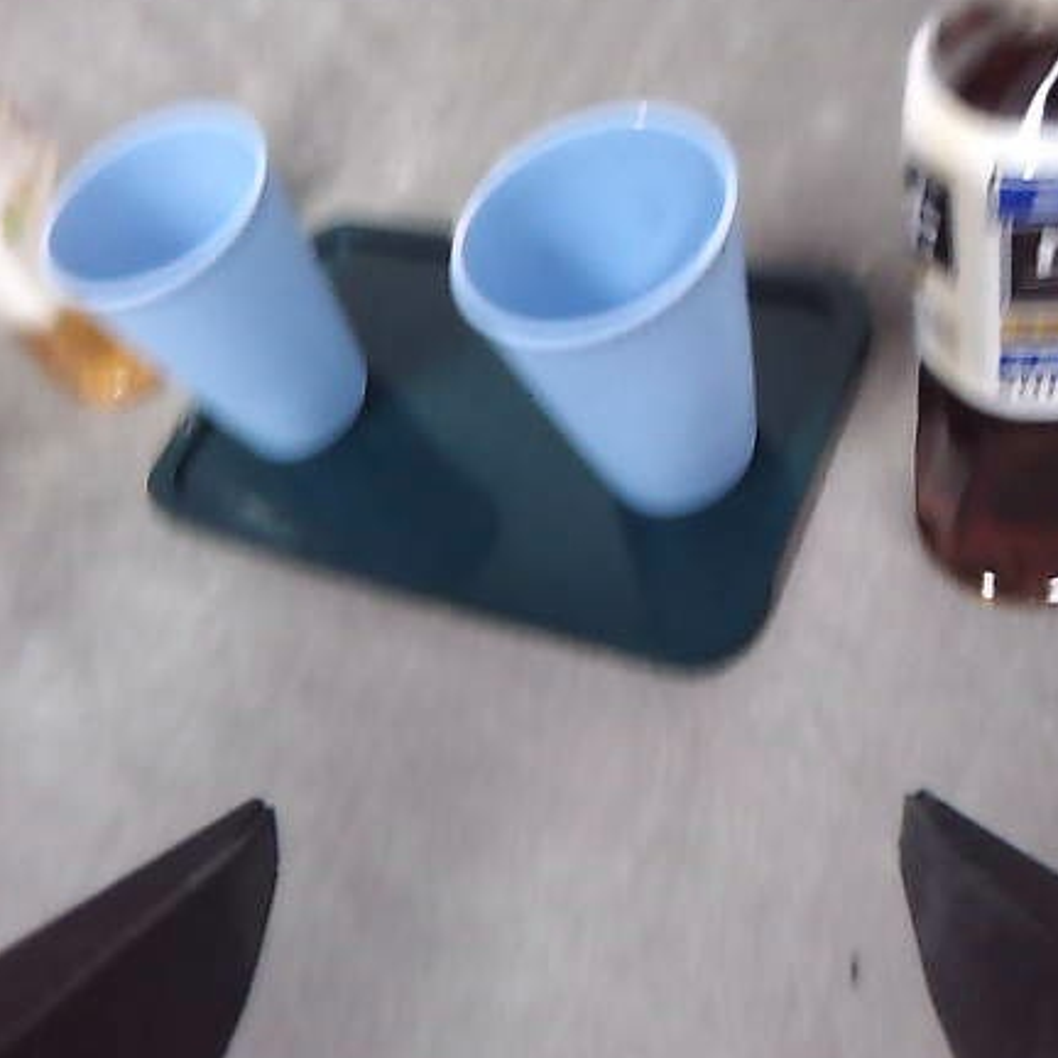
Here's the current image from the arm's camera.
Which way should the blue cup @ column 172, row 233 be pushed to move it toward the nearest side edge of the photo, right or left?
[a] right [b] left
-> b
Were the photo reflected across its vertical midline, where would the blue cup @ column 172, row 233 end up, right or left?
[a] right [b] left
-> a
